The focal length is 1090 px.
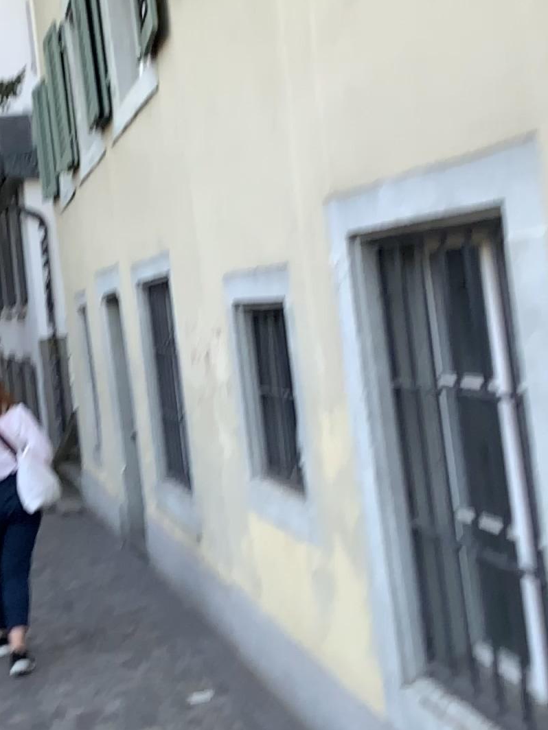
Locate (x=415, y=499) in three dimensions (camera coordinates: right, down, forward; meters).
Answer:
(0.43, 0.40, 3.34)

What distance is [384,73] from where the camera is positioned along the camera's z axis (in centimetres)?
283

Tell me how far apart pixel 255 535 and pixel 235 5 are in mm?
2278

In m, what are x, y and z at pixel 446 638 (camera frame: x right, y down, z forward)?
(0.49, 0.78, 3.22)

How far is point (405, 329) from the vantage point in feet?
10.9

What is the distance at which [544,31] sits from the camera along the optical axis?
2.07 meters

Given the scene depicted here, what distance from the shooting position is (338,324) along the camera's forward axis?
11.4 ft

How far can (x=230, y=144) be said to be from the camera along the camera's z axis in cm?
448

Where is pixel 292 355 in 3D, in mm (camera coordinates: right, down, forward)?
(66, -36, 4002)

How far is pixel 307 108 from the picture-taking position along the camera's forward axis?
3452 millimetres

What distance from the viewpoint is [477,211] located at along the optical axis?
2.76 m

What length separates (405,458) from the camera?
3.37 m

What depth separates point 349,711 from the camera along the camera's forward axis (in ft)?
12.8
